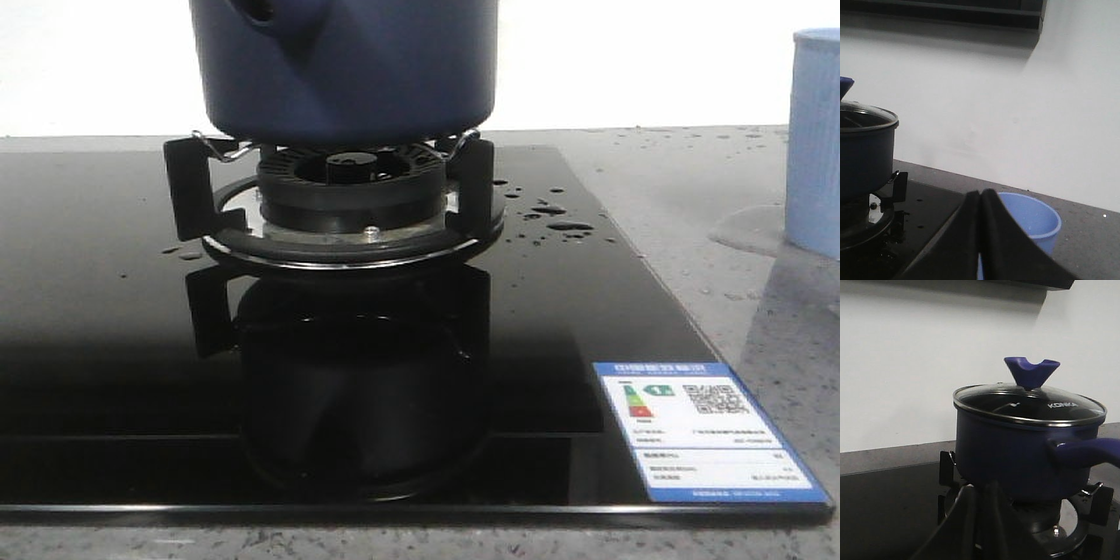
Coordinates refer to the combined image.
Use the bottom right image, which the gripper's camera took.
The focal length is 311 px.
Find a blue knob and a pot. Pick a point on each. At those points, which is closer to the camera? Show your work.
Blue knob: pixel (1032, 372), depth ~ 32.9 cm
Pot: pixel (1016, 454), depth ~ 29.4 cm
Compare the depths: 29.4 < 32.9
Closer to the camera: pot
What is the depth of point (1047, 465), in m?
0.296
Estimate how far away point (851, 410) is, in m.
0.524
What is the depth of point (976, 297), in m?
0.561
